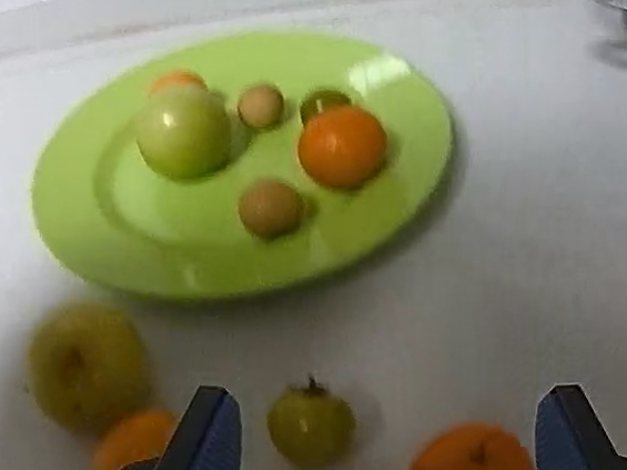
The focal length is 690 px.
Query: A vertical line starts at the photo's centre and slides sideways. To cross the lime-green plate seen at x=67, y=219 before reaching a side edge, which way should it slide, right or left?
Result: Left.
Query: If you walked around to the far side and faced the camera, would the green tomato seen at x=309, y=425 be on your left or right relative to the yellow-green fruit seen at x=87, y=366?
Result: Left.
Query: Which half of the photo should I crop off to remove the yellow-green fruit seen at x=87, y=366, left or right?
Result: Left.
